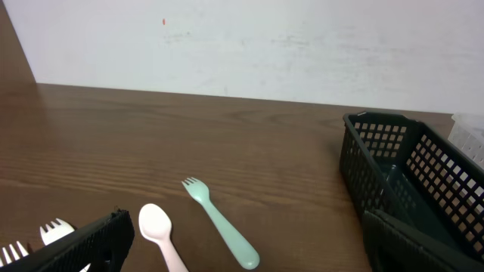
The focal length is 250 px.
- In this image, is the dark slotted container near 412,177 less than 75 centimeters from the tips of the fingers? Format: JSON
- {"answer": true}
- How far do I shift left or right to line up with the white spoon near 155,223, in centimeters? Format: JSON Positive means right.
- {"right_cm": -10.1}
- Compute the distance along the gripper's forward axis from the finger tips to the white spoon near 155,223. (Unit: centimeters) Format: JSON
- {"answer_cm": 13.6}
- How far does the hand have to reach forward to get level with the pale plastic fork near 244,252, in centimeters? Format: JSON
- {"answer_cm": 10.7}
